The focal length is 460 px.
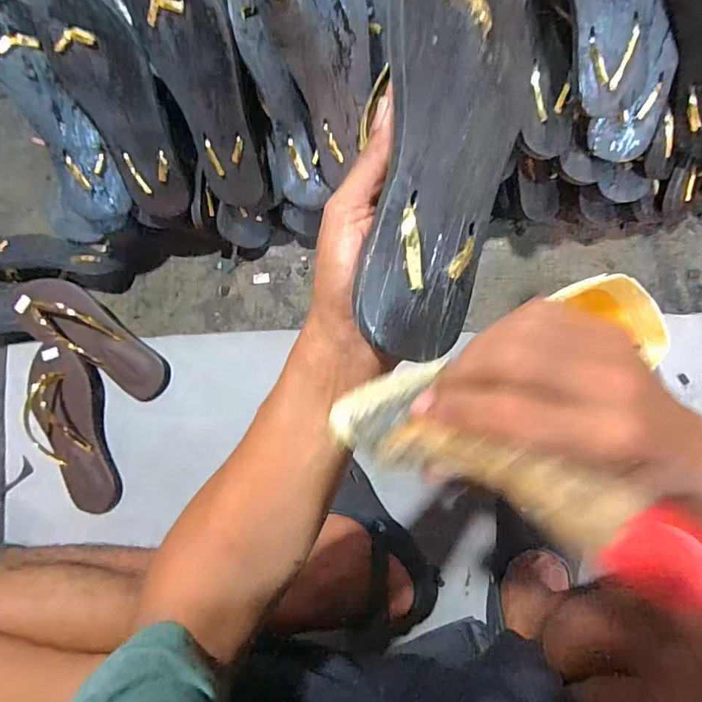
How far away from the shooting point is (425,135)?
9.30 inches

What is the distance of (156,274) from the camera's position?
71.3 centimetres

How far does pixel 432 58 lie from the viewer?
0.766ft

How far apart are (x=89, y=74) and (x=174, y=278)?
0.26 meters

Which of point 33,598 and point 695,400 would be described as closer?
point 33,598

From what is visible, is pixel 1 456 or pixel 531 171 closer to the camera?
pixel 531 171

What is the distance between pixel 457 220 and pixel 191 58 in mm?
421

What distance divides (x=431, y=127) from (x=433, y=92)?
0.02m

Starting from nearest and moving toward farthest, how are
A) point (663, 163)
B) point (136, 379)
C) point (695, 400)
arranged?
point (663, 163) < point (695, 400) < point (136, 379)

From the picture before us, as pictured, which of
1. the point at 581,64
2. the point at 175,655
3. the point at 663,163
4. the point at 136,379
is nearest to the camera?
the point at 175,655

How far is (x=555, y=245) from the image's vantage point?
577 millimetres

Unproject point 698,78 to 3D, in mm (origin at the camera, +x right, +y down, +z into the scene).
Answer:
(341, -266, 424)

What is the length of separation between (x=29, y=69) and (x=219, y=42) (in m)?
0.22

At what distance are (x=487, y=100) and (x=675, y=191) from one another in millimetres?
404

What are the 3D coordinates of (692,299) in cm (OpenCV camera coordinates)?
(43.3, -6.5, 53.9)

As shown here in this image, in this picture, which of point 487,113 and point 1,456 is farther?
point 1,456

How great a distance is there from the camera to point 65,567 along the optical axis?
395 millimetres

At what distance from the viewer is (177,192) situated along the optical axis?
0.60 m

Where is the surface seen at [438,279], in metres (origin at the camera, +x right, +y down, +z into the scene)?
(0.048, -0.038, 0.242)

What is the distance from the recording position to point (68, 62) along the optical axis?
519 mm

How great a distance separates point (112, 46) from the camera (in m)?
0.51

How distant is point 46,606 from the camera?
351mm

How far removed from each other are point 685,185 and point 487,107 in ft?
1.35
